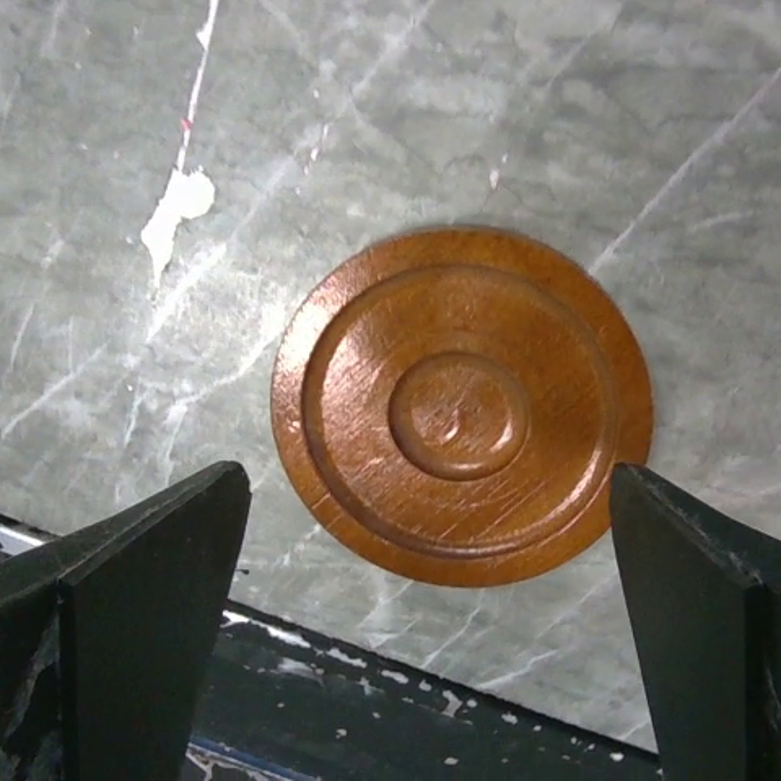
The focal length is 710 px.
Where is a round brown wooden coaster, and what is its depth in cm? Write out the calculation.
Position in the image: (462, 386)
Edge pixels: (272, 407), (651, 407)
Apparent size = 651 - 272 = 379 px
True size ≈ 11.1 cm
Distance from the camera = focal length × true size / apparent size = 710 × 11.1 / 379 = 20.8 cm
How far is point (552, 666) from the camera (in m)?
0.240
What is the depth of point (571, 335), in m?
0.195
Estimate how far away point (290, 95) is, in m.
0.188
